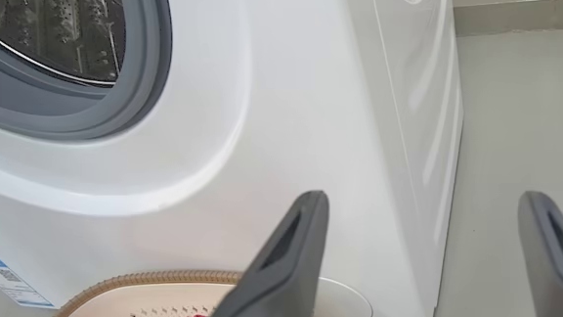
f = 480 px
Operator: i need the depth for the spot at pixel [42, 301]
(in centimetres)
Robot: 74 centimetres
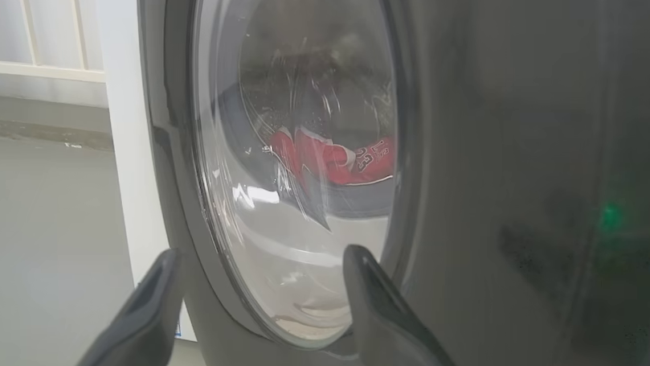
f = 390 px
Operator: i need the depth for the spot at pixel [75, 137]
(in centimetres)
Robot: 109 centimetres
